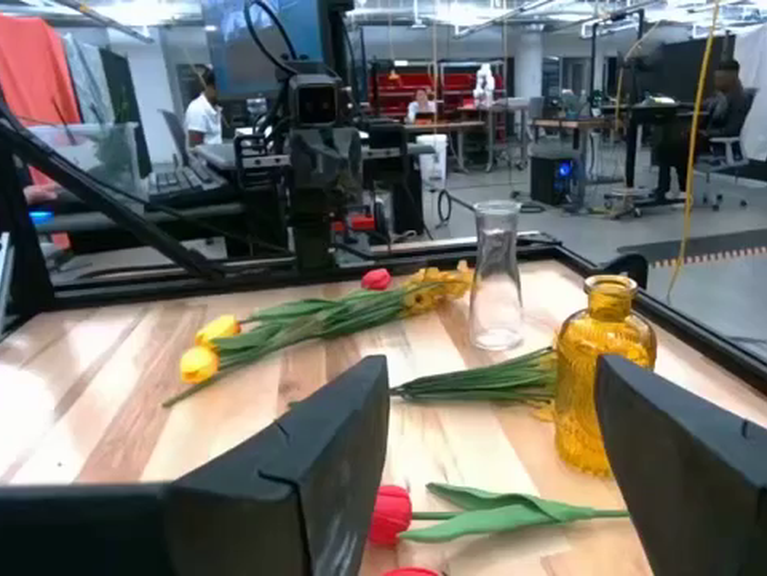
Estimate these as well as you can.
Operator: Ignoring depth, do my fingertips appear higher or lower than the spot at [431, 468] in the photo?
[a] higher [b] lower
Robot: a
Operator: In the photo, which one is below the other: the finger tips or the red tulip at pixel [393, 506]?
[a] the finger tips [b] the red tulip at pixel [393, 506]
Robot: b
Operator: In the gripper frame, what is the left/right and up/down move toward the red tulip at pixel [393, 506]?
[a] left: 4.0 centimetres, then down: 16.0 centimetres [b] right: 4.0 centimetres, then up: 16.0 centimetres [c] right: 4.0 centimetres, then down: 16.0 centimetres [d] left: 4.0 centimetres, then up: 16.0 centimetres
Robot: a
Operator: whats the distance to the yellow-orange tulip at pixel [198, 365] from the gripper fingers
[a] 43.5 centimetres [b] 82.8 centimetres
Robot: a
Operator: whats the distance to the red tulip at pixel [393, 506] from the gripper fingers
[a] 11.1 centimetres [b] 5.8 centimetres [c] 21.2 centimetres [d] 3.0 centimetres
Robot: c
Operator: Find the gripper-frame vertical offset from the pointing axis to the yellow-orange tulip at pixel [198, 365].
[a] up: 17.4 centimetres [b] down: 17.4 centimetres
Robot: b
